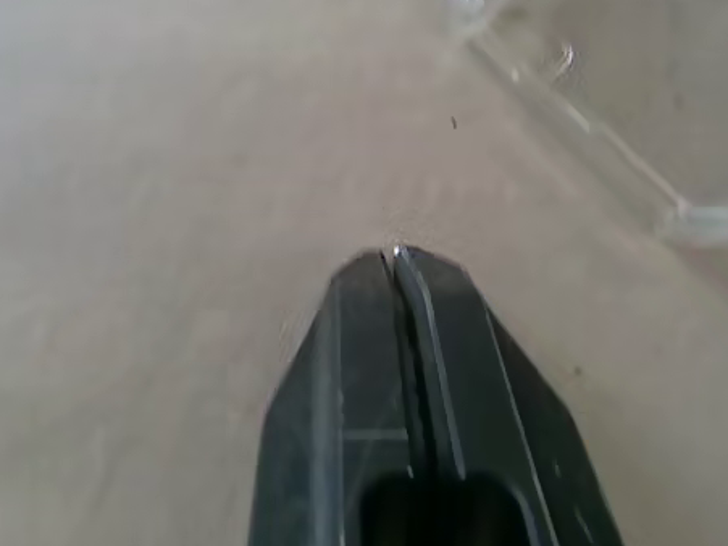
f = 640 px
> Point (x=205, y=49) is it farther from camera than point (x=673, y=440)?
A: No
B: Yes
B
> Can you tell how far point (x=472, y=84) is from the camera?
A: 11.7 cm
B: 16.5 cm
A
> Estimate the camera's range to point (x=699, y=278).
A: 35.6 cm
B: 10.5 cm
C: 5.7 cm
D: 19.3 cm
B
> Work out how far point (x=530, y=291) is from the camera's viewpoint.
A: 10.8 cm
B: 21.1 cm
A
> What distance separates point (x=16, y=218) from the camera?
A: 28.1 cm
B: 18.5 cm
C: 42.6 cm
D: 12.2 cm
D
